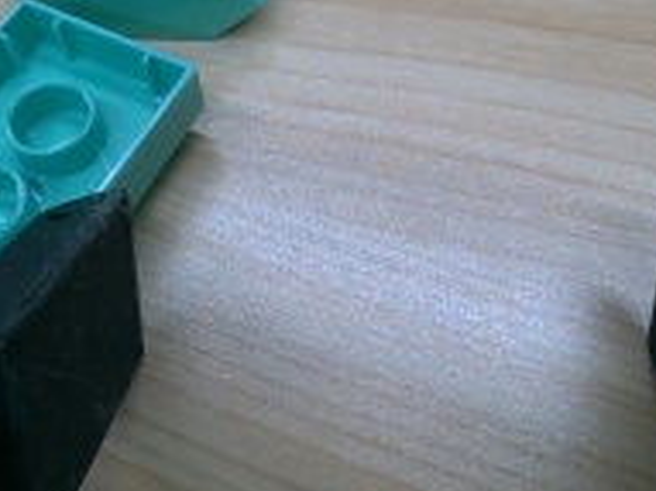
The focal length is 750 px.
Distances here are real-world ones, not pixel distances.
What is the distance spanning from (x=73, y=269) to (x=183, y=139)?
0.05 meters

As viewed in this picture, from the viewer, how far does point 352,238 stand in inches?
4.38

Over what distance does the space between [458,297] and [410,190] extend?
0.02m

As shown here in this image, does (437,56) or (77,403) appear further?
(437,56)

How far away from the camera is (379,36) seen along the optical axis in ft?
0.42

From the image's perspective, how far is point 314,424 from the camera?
100 millimetres

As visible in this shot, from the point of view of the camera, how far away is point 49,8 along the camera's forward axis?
112mm

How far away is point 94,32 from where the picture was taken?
110 mm

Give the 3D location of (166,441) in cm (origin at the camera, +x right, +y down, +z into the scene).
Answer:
(-2.1, 2.5, 9.9)

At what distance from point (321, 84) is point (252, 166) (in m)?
0.02

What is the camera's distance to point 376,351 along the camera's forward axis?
0.10 metres

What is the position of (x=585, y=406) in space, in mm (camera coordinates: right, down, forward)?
(34, 22, 100)

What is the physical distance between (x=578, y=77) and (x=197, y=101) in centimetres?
6.3

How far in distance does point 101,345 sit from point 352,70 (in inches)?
2.62

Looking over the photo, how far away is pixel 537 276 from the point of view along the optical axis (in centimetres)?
10.8

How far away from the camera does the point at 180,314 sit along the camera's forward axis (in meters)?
0.11

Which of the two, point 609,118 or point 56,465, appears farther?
point 609,118

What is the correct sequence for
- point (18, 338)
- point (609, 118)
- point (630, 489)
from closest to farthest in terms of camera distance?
point (18, 338) < point (630, 489) < point (609, 118)

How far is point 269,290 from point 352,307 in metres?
0.01

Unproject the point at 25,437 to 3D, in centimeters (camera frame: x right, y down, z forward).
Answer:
(-2.5, 1.6, 6.3)

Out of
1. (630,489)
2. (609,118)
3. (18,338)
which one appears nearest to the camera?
(18,338)

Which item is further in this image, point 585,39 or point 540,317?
point 585,39

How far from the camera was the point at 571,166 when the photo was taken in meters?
0.12
